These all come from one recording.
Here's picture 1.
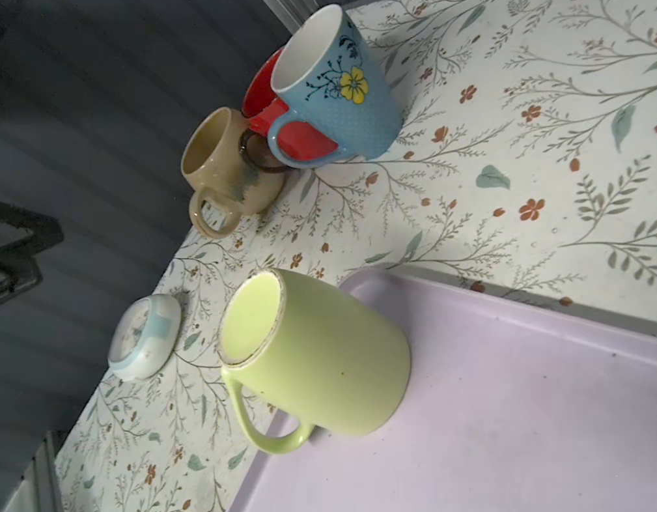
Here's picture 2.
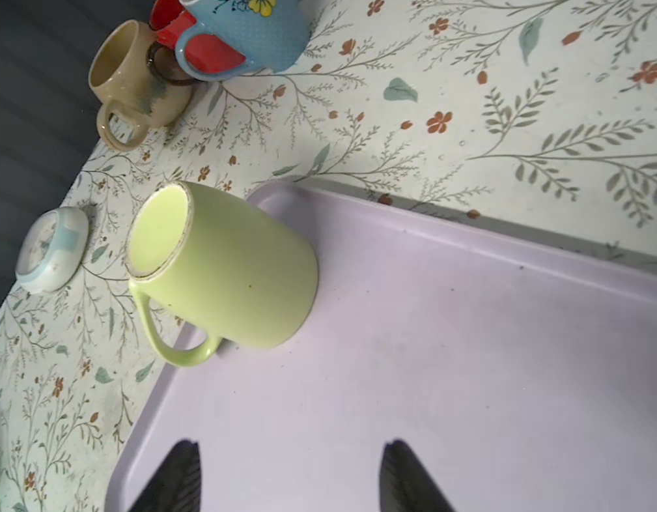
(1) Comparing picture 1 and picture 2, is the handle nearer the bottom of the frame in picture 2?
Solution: no
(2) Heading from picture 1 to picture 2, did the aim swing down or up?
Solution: down
